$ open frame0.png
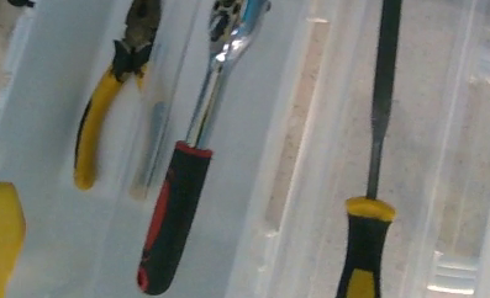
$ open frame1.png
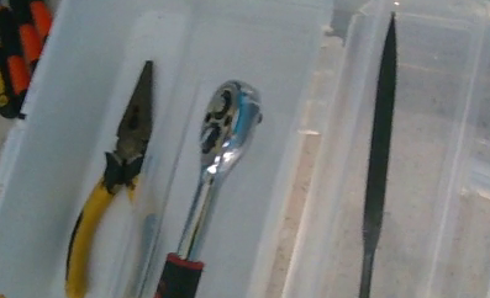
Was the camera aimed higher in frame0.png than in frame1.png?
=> no
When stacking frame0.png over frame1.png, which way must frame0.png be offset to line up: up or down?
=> down
